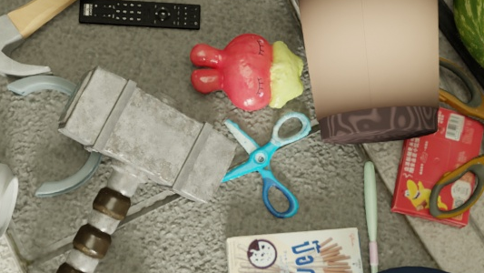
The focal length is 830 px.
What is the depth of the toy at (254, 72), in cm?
95.7
